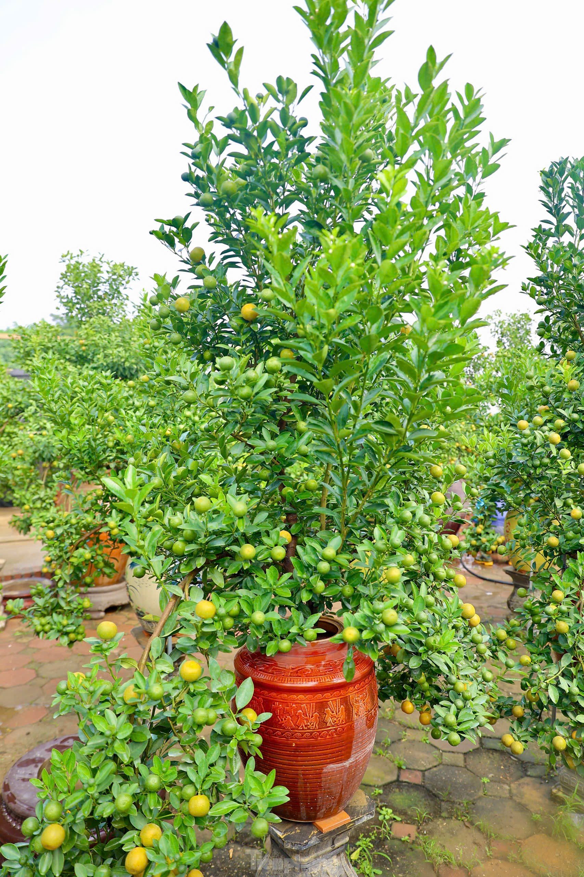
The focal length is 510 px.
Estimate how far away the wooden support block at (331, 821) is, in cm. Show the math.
Edges: (316, 828), (349, 816)
Real span ≈ 10.6 cm
Span in the image = √((349 - 316)² + (828 - 816)²) = 35 px
Depth = focal length · real span / span in the image = 510 · 10.6 / 35 = 154.5 cm
